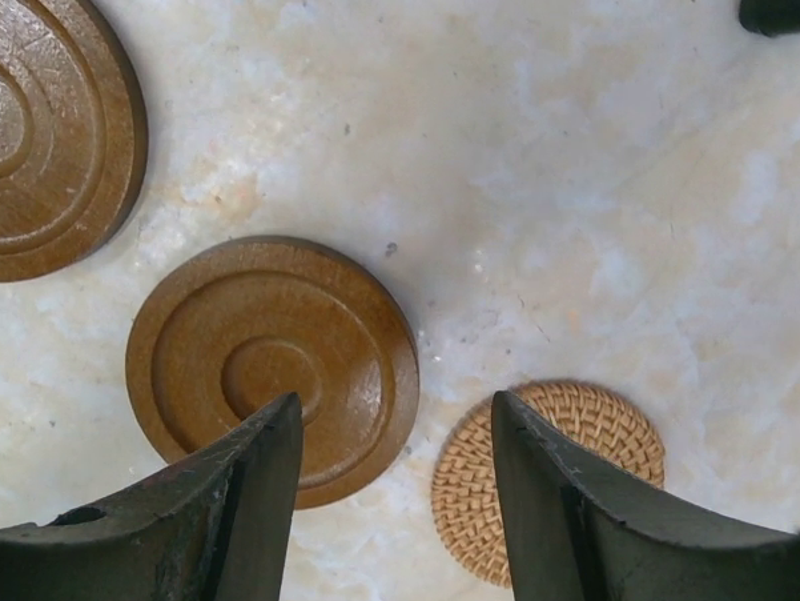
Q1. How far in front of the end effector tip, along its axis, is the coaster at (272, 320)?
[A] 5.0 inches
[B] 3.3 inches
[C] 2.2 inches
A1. C

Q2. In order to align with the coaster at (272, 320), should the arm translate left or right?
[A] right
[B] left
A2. B

